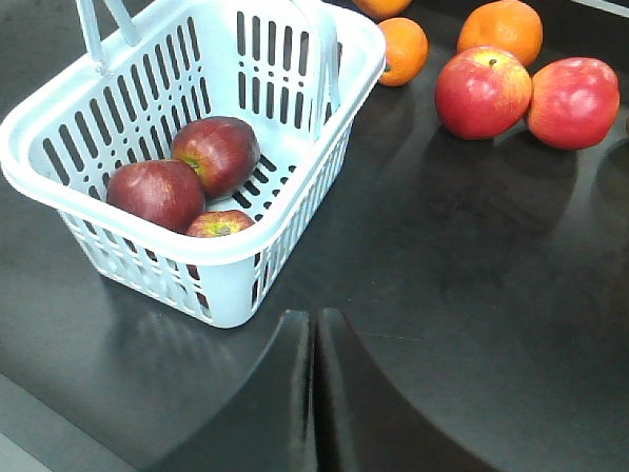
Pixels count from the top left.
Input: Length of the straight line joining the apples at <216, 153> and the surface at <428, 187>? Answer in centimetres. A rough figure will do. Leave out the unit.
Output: 23
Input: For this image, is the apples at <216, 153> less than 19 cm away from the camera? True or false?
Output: false
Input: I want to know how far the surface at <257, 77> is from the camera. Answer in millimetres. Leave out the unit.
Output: 512
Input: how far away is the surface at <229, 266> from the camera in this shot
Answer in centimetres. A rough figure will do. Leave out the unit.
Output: 32
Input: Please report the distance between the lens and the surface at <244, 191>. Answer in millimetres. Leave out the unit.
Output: 503
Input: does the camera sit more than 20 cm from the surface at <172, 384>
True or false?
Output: true
